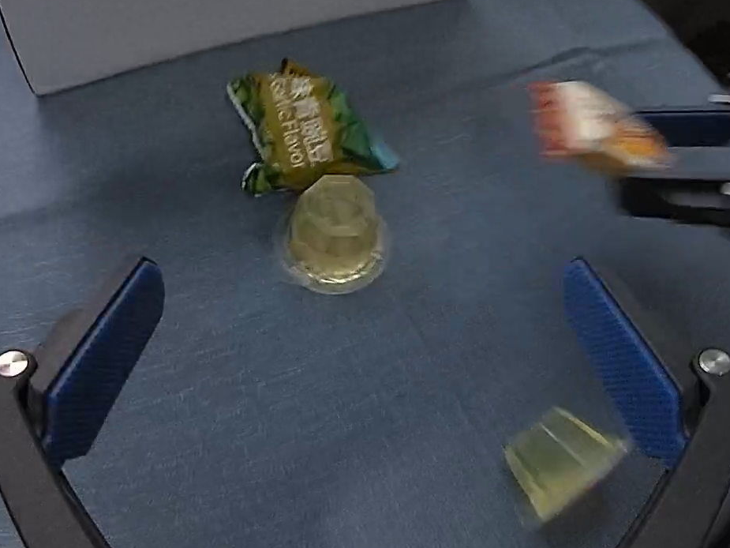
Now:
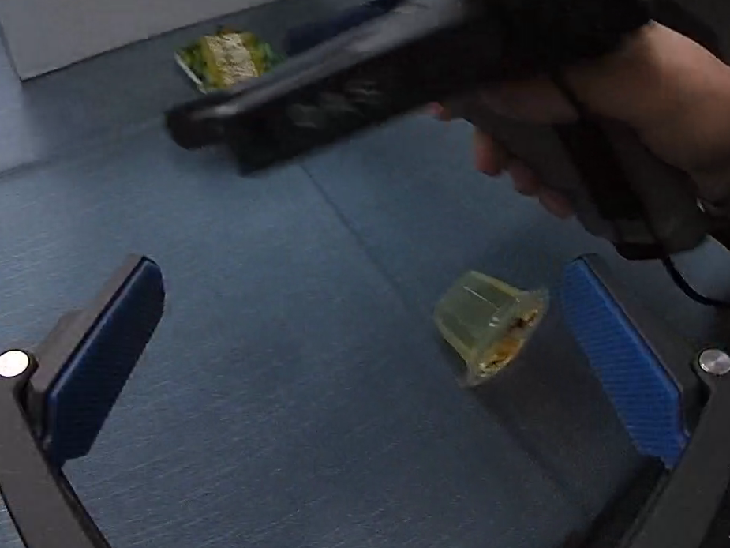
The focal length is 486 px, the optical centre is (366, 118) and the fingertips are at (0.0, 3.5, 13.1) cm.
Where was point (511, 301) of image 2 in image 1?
[598, 451]
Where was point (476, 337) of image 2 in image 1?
[548, 482]
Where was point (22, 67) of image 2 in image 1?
[37, 81]
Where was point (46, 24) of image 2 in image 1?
[66, 31]
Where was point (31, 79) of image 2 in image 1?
[48, 95]
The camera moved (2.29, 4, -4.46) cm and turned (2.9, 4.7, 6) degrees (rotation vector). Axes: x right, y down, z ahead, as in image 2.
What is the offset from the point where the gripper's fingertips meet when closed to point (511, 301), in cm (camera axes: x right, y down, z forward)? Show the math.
Match in image 1: (598, 451)
Lens distortion: too large to triangulate
Depth by eye ≈ 16.6 cm
Right of the camera ≈ 5.4 cm
Down from the camera ≈ 6.8 cm
Offset = (right, down, depth) - fingertips = (5.4, 6.8, 16.6) - (0.0, 3.5, 13.1) = (5.4, 3.3, 3.5) cm
Is that point where the fingertips would close? no
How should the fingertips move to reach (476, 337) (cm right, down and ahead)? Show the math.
Match in image 1: (548, 482)
Lens distortion: too large to triangulate
Depth by eye ≈ 16.1 cm
Right of the camera ≈ 4.0 cm
Down from the camera ≈ 8.0 cm
Offset = (right, down, depth) - fingertips = (4.0, 8.0, 16.1) - (0.0, 3.5, 13.1) = (4.0, 4.5, 3.0) cm
Is that point where the fingertips would close? no
